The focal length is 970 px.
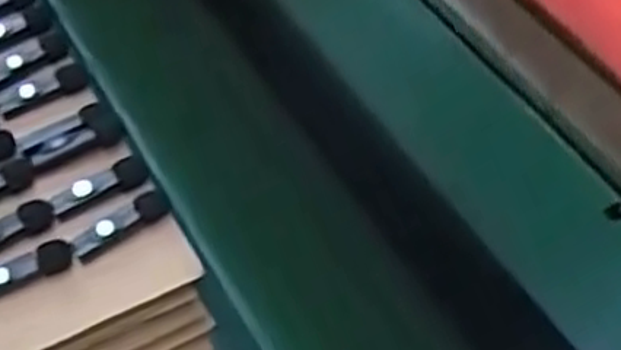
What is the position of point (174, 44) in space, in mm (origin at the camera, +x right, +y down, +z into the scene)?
(-175, -167, 1234)

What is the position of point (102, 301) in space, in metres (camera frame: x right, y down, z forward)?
(-0.120, 0.073, 0.549)

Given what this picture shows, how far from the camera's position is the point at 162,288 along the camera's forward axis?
1.828 feet

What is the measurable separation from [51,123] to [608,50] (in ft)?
1.32

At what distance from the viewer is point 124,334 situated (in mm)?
573

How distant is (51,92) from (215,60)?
58.4 centimetres

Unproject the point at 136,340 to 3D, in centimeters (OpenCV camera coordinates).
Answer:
(-10.7, 10.2, 58.5)

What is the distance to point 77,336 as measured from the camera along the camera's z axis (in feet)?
1.80

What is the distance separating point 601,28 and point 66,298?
1.140 ft

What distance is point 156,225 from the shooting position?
584 millimetres

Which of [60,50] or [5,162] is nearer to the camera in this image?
[5,162]

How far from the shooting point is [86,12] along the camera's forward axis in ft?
3.97

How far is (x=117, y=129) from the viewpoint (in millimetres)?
621

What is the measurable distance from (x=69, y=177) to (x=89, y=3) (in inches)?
25.94

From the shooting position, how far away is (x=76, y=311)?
0.54 metres

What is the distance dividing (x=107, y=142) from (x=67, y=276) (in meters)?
0.10

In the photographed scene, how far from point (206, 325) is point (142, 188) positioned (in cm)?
9.9

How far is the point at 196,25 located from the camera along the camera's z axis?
48.42 inches

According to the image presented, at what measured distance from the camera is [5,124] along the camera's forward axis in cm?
63.7
